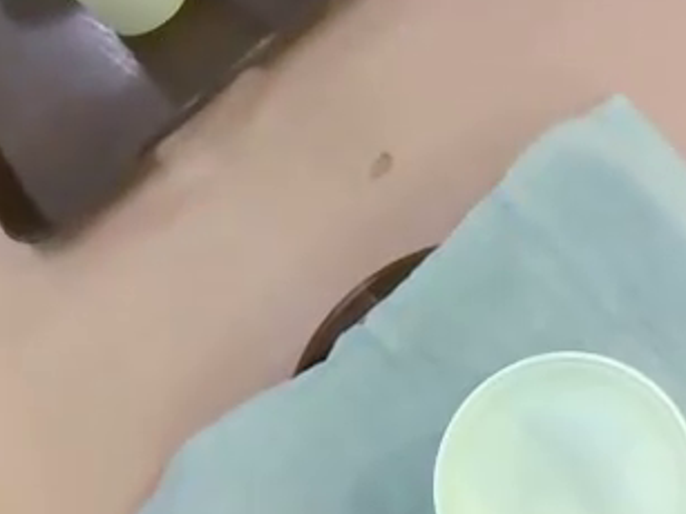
Based on this photo, what's the distance between the spot at 300,92 and the mint bowl near 570,483? It's about 274mm.
Tell me how far into the scene the mint bowl near 570,483 sits, measured from the camera. 326mm or so.
the camera and the spot at 45,242 more than 1000mm apart? Reply YES or NO. NO
